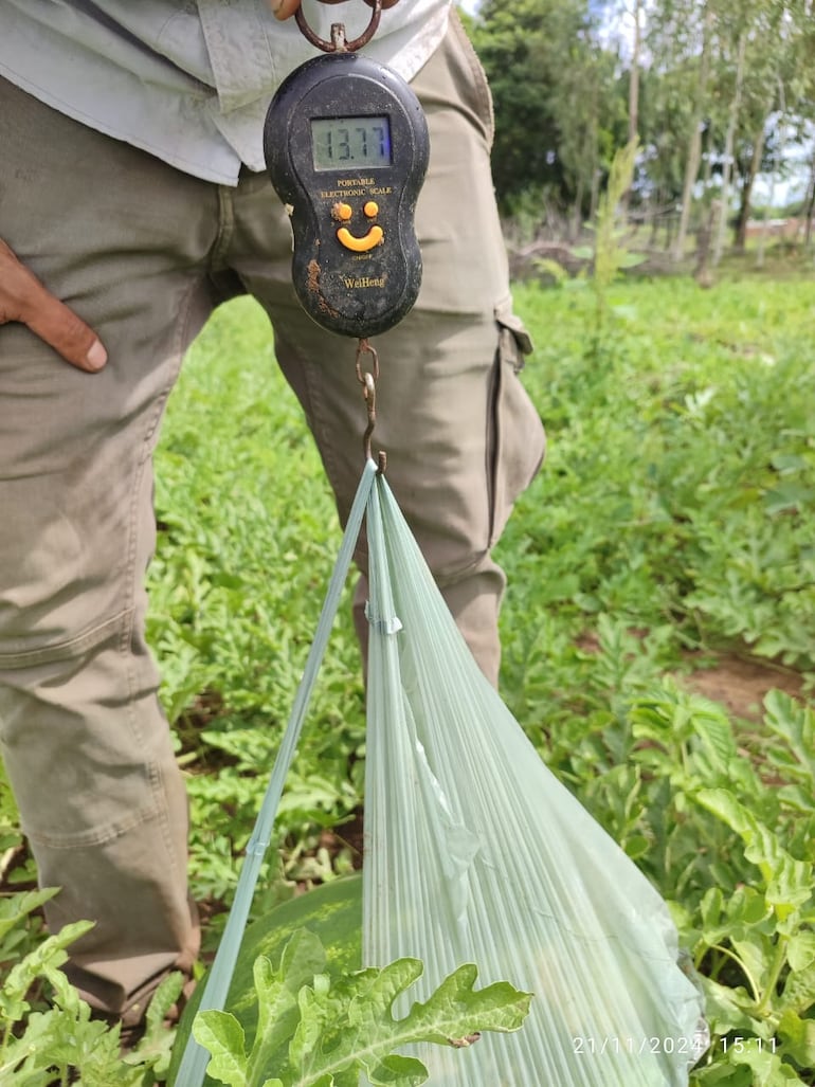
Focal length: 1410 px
the digital hanging scale located at (x=351, y=188) to the metal hook located at (x=369, y=399) dist (mm) = 95
camera-to-metal hook located at (x=369, y=399) distance (mm) = 570
width across the digital hanging scale located at (x=351, y=188) (mm) = 62
the metal hook located at (x=369, y=399) end-to-end length (mm) = 55
